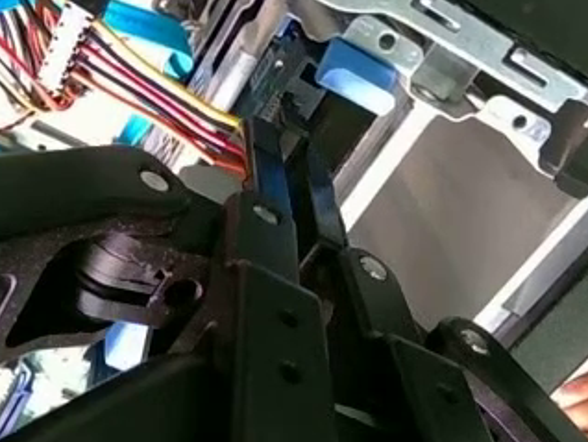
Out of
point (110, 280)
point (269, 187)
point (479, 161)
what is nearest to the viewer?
point (110, 280)

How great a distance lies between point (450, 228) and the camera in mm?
247

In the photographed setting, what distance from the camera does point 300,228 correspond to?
0.448 feet

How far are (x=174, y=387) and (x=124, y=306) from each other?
0.106ft

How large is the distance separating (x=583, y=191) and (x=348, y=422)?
9.2 cm

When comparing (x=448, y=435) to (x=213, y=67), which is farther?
(x=213, y=67)

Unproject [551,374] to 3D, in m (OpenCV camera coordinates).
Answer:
(0.062, 0.037, 0.182)

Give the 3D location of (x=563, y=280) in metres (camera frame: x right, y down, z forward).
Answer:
(0.061, 0.013, 0.172)

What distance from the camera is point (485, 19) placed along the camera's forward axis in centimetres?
14.1

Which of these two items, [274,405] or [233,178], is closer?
[274,405]

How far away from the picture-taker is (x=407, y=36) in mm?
152

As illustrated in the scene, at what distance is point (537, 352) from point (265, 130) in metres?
0.085

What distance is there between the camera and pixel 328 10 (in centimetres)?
15.5

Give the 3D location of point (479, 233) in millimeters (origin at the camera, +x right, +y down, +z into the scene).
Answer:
(56, 4, 228)

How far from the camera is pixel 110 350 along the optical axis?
0.608ft

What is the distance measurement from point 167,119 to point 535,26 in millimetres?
75

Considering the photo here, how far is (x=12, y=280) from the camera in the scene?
0.090 m

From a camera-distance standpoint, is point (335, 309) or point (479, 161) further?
point (479, 161)

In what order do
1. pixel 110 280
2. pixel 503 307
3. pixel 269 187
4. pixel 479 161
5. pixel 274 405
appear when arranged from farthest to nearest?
1. pixel 479 161
2. pixel 503 307
3. pixel 269 187
4. pixel 110 280
5. pixel 274 405

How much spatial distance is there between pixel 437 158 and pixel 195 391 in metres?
0.205

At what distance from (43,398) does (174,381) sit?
31.7cm

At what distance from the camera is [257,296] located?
0.095 m

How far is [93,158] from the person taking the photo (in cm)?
10.8
